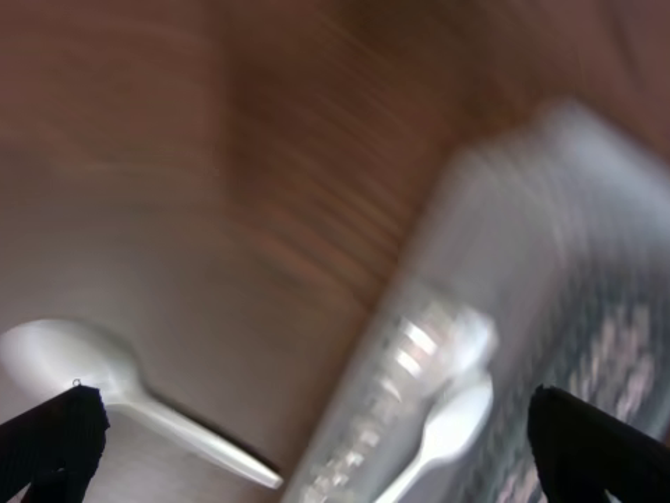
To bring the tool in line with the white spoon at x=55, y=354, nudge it left.
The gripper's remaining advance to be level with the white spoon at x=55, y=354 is five inches.
